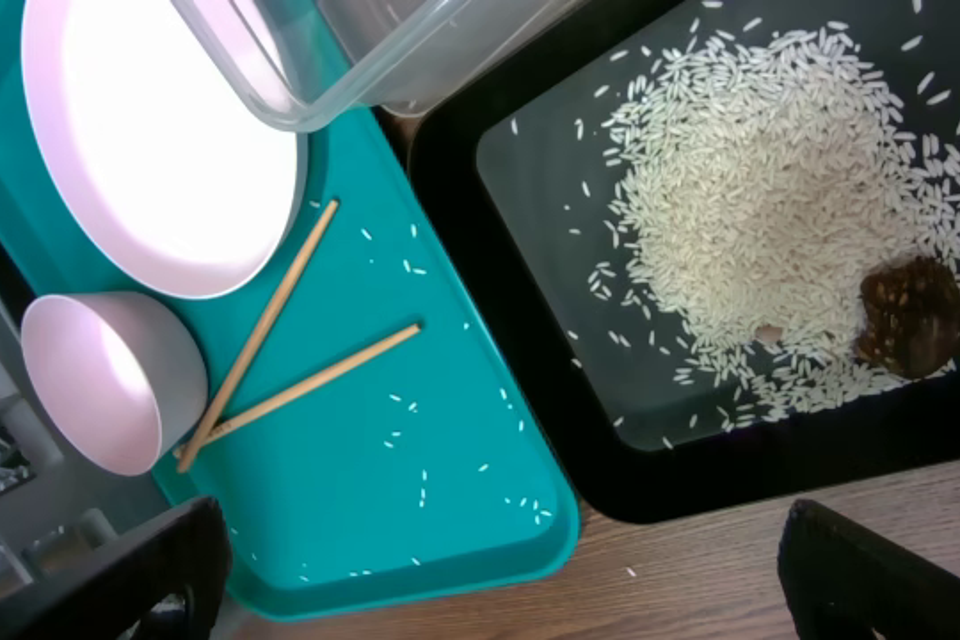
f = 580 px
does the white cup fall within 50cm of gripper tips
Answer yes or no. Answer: yes
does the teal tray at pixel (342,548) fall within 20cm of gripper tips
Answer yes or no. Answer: no
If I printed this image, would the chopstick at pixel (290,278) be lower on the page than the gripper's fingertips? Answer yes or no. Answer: no
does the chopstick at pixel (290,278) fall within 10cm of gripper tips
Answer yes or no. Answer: no
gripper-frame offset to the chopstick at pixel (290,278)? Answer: left 11.5cm, down 3.8cm, forward 21.9cm
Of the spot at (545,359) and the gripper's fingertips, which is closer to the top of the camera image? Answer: the spot at (545,359)
